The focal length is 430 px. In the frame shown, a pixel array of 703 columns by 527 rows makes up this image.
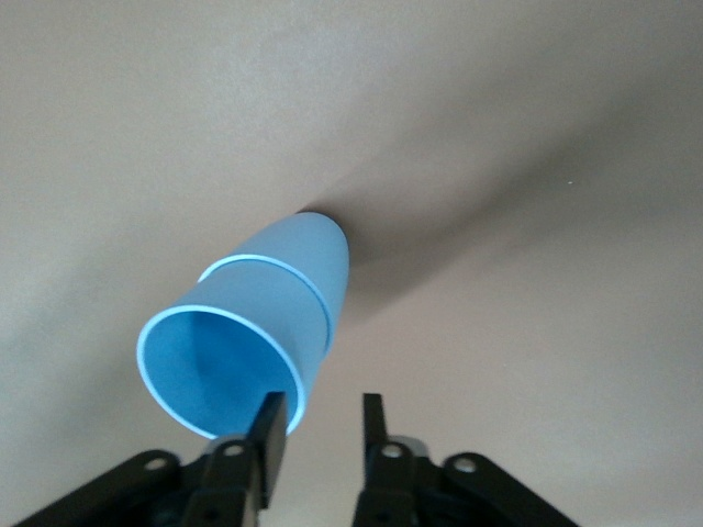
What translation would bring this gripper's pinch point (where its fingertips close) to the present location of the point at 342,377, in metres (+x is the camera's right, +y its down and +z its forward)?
(0.000, 0.037, 0.204)

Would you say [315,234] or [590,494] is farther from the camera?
[590,494]

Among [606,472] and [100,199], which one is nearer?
[100,199]

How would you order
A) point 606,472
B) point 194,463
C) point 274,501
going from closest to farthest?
point 194,463 → point 606,472 → point 274,501

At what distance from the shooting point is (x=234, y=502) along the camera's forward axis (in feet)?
0.294

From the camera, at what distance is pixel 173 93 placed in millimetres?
286

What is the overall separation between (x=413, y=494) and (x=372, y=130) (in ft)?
0.756

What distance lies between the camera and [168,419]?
0.418 meters

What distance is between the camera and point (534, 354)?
0.334 m

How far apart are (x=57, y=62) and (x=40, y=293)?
200 mm

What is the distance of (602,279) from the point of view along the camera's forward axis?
0.990 feet

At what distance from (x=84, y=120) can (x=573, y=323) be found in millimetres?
389

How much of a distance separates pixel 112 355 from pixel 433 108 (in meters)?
0.353

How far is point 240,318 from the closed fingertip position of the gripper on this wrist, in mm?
53

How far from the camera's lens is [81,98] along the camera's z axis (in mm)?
295

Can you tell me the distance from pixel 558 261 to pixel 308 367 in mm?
205

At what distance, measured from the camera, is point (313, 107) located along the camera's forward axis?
10.94 inches

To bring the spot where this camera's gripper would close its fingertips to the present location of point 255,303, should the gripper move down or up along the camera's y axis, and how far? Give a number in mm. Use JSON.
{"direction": "up", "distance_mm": 43}

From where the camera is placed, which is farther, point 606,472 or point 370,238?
point 606,472

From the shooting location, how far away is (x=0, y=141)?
1.038ft

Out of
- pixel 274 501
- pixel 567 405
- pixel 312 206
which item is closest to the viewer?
pixel 312 206

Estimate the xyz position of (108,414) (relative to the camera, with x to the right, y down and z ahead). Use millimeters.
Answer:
(-249, 151, 426)

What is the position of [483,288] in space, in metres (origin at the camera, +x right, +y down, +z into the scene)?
(0.096, 0.017, 0.316)

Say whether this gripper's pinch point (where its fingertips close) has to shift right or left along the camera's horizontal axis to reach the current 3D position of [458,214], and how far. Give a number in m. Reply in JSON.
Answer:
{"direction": "right", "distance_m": 0.083}

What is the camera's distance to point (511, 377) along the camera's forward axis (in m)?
0.346

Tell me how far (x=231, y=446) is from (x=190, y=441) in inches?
14.15

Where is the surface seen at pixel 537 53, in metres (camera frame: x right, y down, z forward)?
(0.108, -0.125, 0.249)
